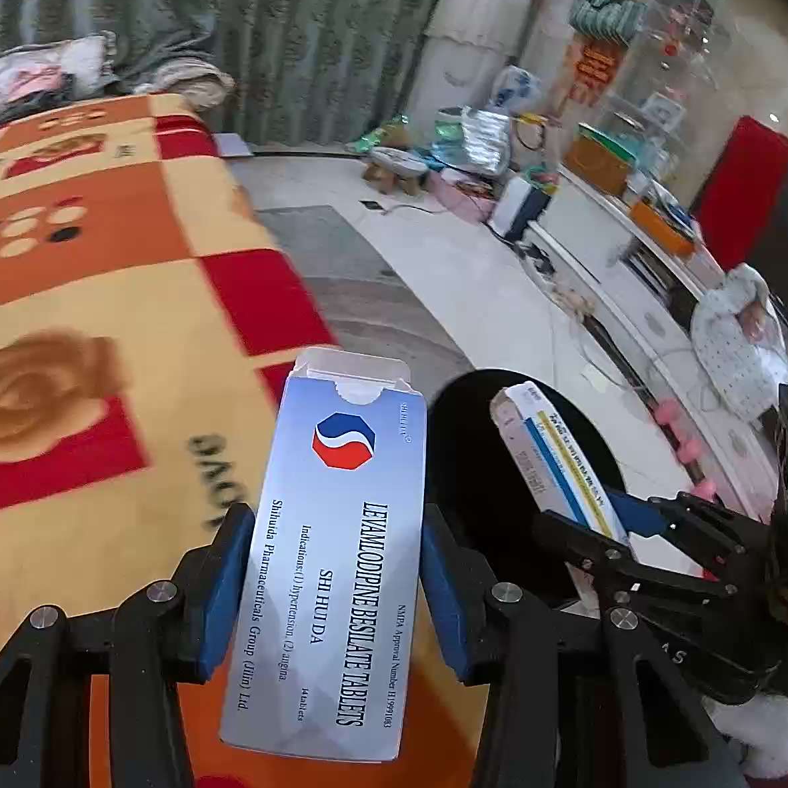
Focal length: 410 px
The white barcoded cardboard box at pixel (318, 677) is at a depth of 8.6 centimetres.
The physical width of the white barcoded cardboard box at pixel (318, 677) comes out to 4.4 centimetres.
